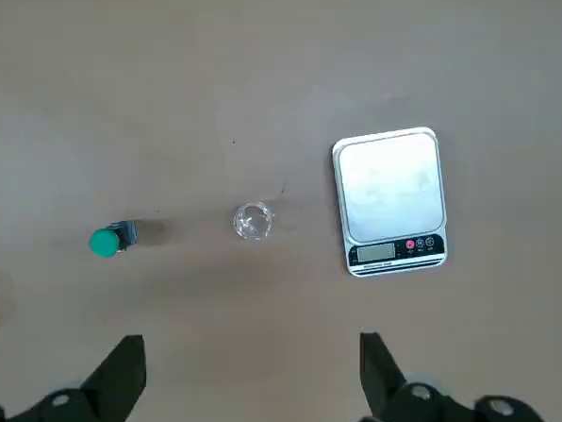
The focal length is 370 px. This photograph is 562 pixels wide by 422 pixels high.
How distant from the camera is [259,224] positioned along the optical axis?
0.551 metres

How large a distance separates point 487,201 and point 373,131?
20.0 cm

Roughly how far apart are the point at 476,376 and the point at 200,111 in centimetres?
58.9

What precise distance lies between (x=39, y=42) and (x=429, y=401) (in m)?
0.644

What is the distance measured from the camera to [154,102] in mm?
528

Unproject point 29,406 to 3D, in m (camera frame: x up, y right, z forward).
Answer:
(-0.320, -0.412, 0.591)

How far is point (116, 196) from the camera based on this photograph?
1.797ft

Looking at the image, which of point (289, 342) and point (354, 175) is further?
point (289, 342)

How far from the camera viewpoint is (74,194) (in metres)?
0.547

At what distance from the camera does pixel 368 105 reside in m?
0.526

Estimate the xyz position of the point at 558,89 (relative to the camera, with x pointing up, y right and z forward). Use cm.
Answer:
(17.3, 39.5, 52.0)

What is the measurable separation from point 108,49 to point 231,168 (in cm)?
24.5

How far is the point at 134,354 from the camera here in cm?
12.8

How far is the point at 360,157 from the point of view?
0.504 metres

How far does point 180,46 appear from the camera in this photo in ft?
1.694

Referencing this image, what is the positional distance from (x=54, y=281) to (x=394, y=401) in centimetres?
60.9

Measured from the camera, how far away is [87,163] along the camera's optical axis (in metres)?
0.541

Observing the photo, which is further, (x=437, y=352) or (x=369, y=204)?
(x=437, y=352)

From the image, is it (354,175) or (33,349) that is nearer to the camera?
(354,175)

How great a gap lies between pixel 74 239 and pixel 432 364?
0.590 meters

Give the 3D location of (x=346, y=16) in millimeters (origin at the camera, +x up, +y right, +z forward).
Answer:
(274, 92, 509)
